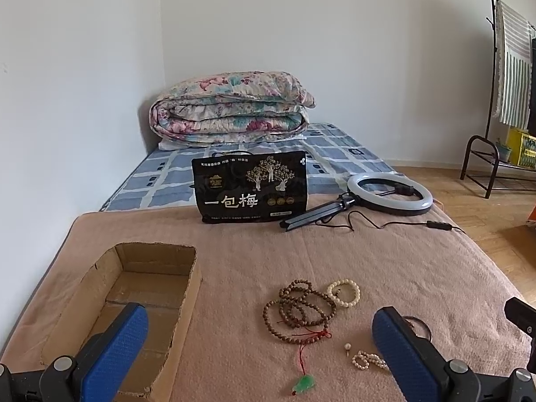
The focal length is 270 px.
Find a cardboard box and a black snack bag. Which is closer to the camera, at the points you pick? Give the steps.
Cardboard box: pixel (159, 276), depth ≈ 45.1 cm
Black snack bag: pixel (235, 186), depth ≈ 56.6 cm
Comparison: 45.1 < 56.6
Answer: cardboard box
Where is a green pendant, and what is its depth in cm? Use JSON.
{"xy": [306, 382], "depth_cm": 28.9}
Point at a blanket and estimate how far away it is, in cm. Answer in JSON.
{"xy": [238, 106], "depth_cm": 112.3}
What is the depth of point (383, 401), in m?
0.254
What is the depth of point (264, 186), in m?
0.567
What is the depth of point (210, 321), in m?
0.380
